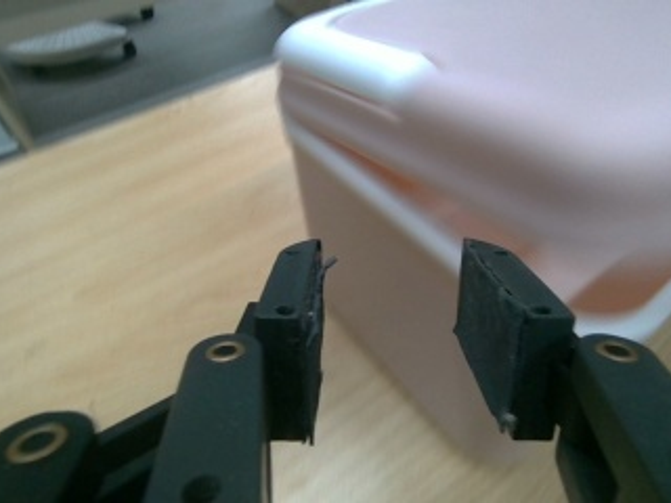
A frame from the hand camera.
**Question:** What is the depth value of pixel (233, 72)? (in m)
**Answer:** Approx. 1.632 m

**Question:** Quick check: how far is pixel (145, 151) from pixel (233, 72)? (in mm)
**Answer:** Approx. 1378 mm

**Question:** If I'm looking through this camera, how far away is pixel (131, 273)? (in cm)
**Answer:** Approx. 30.2 cm

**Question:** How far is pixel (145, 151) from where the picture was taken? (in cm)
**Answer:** Approx. 38.8 cm

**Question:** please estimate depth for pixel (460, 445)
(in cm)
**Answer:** Approx. 22.0 cm

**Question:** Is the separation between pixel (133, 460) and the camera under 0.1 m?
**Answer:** Yes

